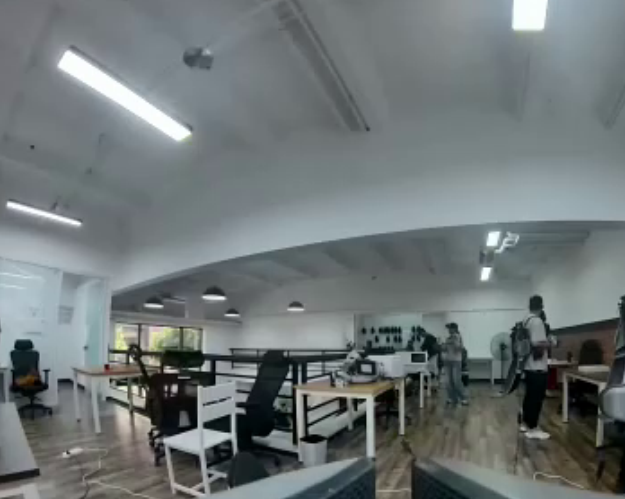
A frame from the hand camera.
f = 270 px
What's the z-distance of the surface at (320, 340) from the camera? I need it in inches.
It's 216.9 in away.
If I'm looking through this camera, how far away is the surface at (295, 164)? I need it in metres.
3.453 m or so.
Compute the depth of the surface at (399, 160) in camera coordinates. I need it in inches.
Approximately 108.0 in.
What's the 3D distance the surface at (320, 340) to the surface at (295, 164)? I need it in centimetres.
The distance is about 356.4 cm.
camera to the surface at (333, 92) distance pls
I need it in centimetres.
Maybe 267.8 cm.
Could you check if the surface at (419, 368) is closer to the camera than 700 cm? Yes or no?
Yes.
